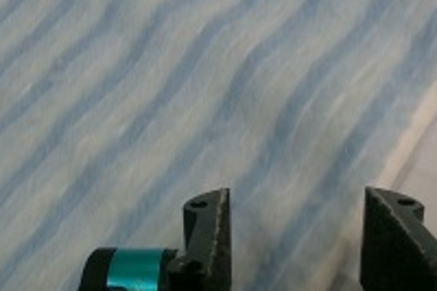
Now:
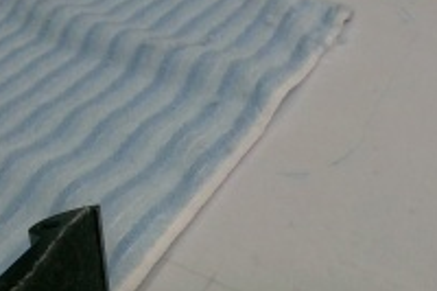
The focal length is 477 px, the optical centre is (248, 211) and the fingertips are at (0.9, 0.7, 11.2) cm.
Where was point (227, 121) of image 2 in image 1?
out of view
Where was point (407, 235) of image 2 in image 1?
out of view
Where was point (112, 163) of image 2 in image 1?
[305, 17]
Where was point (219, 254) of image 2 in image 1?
out of view
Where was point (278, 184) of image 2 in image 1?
out of view
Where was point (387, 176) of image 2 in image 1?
out of view
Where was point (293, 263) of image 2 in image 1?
out of view
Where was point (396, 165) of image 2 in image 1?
out of view
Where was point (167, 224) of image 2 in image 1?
[409, 112]
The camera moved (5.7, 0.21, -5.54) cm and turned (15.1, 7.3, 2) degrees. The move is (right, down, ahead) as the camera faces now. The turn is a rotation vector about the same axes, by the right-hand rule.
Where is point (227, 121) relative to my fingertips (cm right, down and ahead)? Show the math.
In image 1: out of view, so can't triangulate
Depth by eye ≈ 23.4 cm
Right of the camera = (x - centre x) * depth / focal length = (227 - 248) * 23.4 / 477 = -1.0 cm
Down from the camera = (y - centre y) * depth / focal length = (121 - 211) * 23.4 / 477 = -4.4 cm
From the fingertips = (right, down, depth) - fingertips = (-1.0, -4.4, 23.4) - (0.9, 0.7, 11.2) = (-1.9, -5.1, 12.2) cm
Between the fingers? no
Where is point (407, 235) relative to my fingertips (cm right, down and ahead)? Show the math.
In image 1: out of view, so can't triangulate
Depth by eye ≈ 18.6 cm
Right of the camera = (x - centre x) * depth / focal length = (407 - 248) * 18.6 / 477 = 6.2 cm
Down from the camera = (y - centre y) * depth / focal length = (235 - 211) * 18.6 / 477 = 0.9 cm
From the fingertips = (right, down, depth) - fingertips = (6.2, 0.9, 18.6) - (0.9, 0.7, 11.2) = (5.3, 0.2, 7.4) cm
Between the fingers? no
